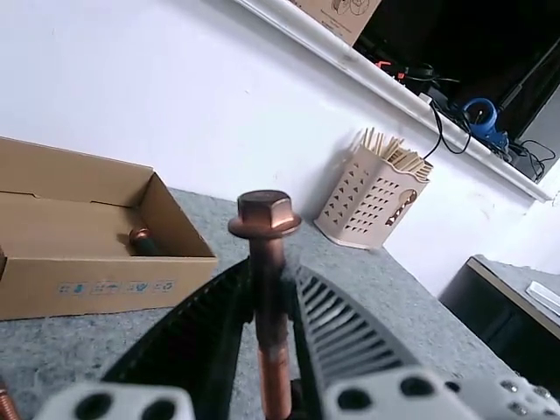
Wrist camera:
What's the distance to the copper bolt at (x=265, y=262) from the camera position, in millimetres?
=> Approx. 108 mm
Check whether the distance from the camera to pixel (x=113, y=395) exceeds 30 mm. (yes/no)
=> Yes
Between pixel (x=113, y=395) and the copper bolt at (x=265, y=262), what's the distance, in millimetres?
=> Approx. 50 mm
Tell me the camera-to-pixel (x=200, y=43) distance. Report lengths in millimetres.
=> Approx. 448 mm
